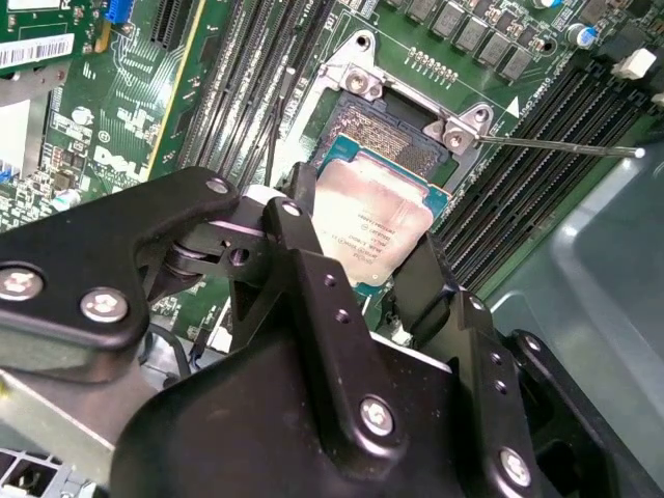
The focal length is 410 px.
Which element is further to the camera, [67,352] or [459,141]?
[459,141]

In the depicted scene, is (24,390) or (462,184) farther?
(462,184)

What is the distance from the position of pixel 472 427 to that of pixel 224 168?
0.489 ft

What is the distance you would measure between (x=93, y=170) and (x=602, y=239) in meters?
0.228

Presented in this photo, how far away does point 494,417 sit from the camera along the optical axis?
0.075 m

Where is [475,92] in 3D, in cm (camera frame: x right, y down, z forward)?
(5.8, -6.1, 16.3)

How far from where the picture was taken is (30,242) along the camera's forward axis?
0.063m

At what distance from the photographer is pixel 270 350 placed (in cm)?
7.2

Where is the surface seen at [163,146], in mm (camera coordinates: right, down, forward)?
(-63, -38, 155)

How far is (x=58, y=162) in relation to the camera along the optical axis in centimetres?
19.0

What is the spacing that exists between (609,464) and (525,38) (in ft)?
0.463

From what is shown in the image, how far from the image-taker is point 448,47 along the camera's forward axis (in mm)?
155

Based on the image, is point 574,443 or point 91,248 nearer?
point 91,248

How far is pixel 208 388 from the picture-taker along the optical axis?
2.37 inches

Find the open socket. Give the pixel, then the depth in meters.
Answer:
[392,130], 0.171 meters

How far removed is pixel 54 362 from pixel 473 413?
2.70 inches

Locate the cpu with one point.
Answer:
(376, 225)

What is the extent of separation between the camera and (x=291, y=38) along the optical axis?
15.6 cm

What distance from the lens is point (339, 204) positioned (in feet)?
0.461
